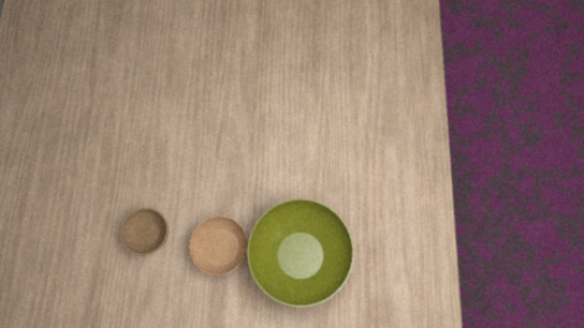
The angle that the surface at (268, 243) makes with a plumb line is 47 degrees.
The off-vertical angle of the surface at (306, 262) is 90 degrees.
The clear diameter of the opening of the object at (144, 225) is 3.1 inches.
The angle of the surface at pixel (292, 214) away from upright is 39 degrees.
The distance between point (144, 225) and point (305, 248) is 11.8 inches.
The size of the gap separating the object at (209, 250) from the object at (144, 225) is 1.8 inches.
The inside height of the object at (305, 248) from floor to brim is 2.7 inches.
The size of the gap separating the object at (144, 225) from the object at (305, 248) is 6.1 inches.
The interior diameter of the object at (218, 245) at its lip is 3.9 inches.
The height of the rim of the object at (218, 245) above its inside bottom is 1.2 inches.
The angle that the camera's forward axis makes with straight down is 15 degrees.
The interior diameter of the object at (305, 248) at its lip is 6.9 inches.
